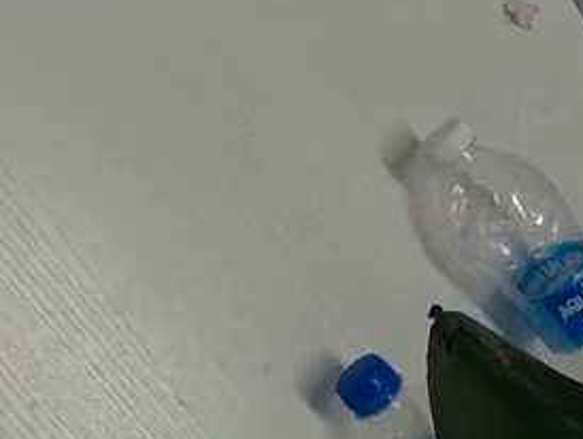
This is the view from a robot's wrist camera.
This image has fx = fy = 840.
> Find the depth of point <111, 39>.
0.432 m
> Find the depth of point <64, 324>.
0.393 m
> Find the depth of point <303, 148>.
0.477 m
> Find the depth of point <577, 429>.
0.092 m
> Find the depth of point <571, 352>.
0.498 m
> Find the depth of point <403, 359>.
0.483 m
